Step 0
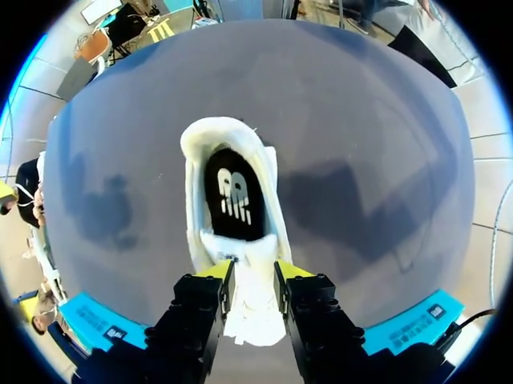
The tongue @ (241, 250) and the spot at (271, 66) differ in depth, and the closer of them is the tongue @ (241, 250).
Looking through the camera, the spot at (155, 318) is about 238 mm away.
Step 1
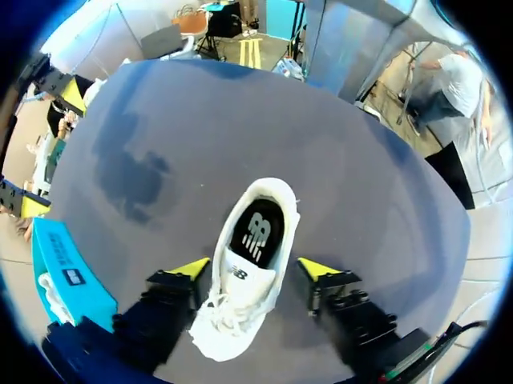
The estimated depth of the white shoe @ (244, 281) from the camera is 147 mm.
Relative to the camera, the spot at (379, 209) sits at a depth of 253 mm.
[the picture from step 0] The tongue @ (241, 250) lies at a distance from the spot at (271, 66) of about 252 mm.
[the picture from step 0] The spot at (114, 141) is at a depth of 221 mm.
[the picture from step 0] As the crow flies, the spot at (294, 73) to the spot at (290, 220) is 215 mm.
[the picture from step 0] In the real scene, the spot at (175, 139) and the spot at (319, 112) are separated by 206 mm, point to point.
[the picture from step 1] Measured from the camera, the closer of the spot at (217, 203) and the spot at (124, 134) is the spot at (217, 203).
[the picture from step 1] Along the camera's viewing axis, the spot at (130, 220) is 265 mm out.
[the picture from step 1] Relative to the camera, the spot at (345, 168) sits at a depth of 272 mm.
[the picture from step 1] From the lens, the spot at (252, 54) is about 1380 mm away.
